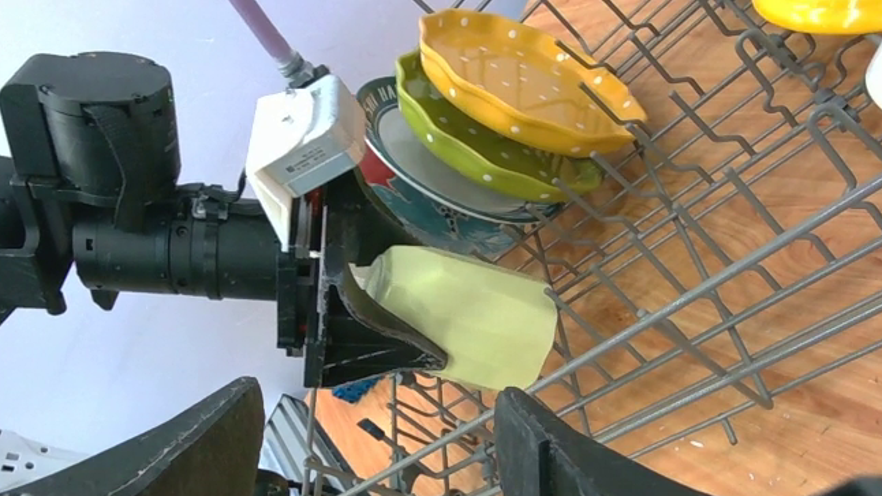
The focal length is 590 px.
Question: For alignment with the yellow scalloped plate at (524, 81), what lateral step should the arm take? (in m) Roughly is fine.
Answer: 0.10 to the right

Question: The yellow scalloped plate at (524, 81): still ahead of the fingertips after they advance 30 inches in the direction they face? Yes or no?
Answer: no

